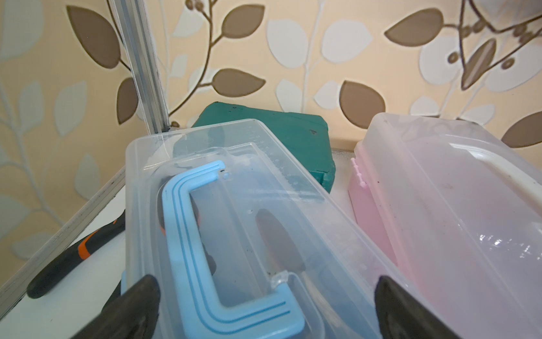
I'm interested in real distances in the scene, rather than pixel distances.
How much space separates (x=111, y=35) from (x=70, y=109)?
0.149 m

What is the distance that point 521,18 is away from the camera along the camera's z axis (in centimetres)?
34.9

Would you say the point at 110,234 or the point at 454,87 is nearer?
the point at 110,234

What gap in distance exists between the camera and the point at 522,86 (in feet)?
1.327

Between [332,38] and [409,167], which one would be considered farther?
[332,38]

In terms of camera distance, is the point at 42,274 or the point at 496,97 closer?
the point at 42,274

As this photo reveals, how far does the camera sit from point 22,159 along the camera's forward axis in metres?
0.268

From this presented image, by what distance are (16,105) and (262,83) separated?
0.367 m

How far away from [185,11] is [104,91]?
19.9cm

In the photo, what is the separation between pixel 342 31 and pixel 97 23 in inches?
16.29

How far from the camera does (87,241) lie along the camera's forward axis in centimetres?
28.6

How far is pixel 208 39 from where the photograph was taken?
418mm

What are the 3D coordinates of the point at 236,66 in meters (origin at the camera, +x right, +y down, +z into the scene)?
(-0.073, -0.200, 0.443)

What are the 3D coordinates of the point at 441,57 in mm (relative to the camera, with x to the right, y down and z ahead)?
(307, -189, 391)

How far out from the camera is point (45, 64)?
0.278m

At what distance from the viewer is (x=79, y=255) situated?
10.88 inches

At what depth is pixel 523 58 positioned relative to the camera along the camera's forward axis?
0.379 m

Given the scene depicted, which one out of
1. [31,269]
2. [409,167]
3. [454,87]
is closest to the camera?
[409,167]

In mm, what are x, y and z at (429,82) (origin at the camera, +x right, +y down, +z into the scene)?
(299, -155, 411)

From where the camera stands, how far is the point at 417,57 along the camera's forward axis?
39.4 centimetres

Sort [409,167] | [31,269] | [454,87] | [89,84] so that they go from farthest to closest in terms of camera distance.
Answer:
1. [454,87]
2. [89,84]
3. [31,269]
4. [409,167]

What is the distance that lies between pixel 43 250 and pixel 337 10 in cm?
57.5

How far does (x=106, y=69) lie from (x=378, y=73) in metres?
0.498
